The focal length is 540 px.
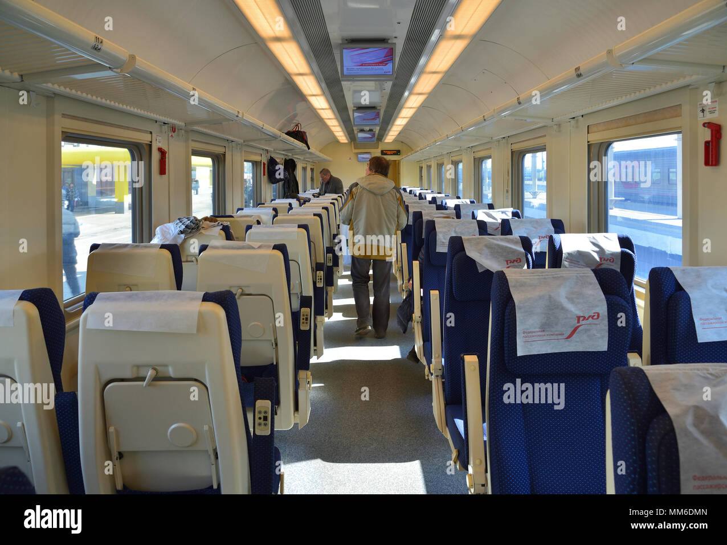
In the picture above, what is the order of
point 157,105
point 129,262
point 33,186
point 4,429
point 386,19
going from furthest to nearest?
point 386,19
point 157,105
point 33,186
point 129,262
point 4,429

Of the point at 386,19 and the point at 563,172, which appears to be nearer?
the point at 386,19

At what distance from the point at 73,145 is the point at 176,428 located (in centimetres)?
394

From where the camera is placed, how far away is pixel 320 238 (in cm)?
639

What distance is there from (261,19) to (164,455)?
4872 mm

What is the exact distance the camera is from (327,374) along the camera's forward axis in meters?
5.19

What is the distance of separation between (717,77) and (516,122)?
4.33m

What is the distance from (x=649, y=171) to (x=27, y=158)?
18.8 ft

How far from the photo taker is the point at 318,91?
10.5m

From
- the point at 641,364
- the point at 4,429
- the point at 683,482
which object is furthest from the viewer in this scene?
the point at 641,364

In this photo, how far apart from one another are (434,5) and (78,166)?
3.83 meters

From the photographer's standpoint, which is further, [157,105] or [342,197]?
[342,197]

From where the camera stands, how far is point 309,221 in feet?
20.5

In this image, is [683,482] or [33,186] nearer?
[683,482]

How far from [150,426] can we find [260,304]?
128 centimetres

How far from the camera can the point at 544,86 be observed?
4993mm

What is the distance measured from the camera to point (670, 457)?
114 cm

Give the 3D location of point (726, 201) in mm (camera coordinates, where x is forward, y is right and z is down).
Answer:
(4070, 2760, -537)

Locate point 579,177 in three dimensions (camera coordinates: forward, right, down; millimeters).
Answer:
(7097, 2862, -1252)

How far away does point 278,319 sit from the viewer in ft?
9.95

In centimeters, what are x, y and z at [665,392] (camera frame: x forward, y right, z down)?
(119, 67, 27)

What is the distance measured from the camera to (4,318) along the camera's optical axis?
1.62 m

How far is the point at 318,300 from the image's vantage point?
17.1ft
